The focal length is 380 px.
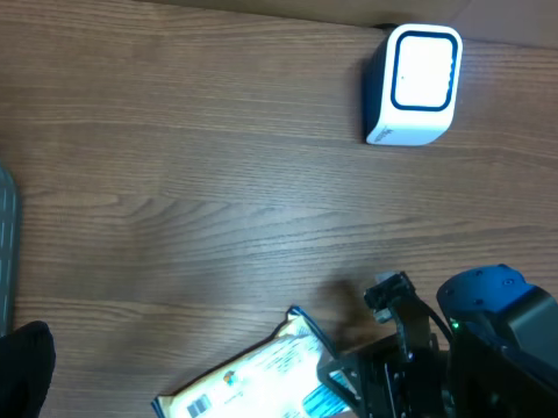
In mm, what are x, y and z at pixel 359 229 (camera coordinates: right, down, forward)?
(99, 25, 481)

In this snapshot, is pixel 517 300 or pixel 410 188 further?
pixel 410 188

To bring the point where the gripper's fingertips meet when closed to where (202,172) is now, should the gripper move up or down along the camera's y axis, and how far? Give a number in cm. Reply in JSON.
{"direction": "up", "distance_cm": 7.8}

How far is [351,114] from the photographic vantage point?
500 mm

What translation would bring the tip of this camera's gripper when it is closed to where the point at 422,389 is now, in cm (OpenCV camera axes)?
(12.6, 11.4, 22.2)

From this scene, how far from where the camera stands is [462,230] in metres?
0.507

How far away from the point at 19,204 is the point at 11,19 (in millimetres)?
238

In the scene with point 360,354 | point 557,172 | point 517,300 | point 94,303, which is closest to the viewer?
point 517,300

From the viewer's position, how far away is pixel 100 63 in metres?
0.447

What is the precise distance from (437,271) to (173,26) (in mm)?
458

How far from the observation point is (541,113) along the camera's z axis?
0.553 m

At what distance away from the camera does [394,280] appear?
36.4 centimetres

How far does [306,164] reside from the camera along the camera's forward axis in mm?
480

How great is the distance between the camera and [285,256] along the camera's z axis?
1.508ft

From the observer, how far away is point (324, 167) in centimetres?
48.3

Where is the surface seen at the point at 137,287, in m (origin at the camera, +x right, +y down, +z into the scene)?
(-0.163, 0.091, 0.422)

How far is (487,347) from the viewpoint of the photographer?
0.083 meters

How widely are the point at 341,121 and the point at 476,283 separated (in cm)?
27.3

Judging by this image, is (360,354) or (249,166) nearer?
(360,354)

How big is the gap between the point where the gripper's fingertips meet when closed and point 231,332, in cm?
36.1

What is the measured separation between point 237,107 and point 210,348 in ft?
0.965

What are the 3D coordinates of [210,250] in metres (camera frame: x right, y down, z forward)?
(-0.082, 0.049, 0.443)

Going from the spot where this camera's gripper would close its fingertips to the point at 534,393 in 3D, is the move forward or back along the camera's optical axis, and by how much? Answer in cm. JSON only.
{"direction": "back", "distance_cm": 2.4}

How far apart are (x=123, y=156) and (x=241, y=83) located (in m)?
0.173

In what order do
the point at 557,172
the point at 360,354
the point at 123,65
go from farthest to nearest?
1. the point at 557,172
2. the point at 123,65
3. the point at 360,354

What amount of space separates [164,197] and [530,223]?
0.477 meters

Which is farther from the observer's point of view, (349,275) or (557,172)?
(557,172)
